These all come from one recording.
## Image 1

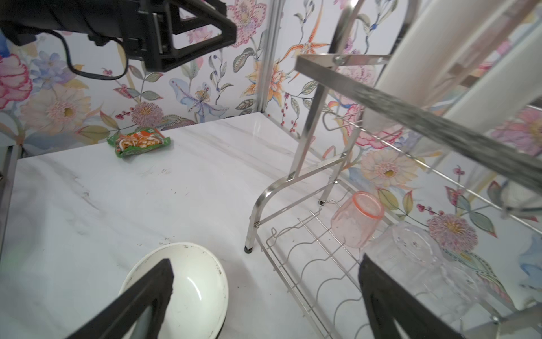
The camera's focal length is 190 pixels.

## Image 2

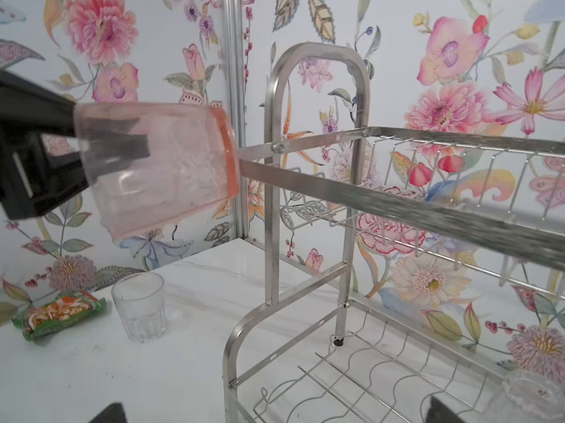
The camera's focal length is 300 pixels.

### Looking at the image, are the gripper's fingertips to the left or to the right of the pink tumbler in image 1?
left

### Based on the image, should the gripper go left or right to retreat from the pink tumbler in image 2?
right

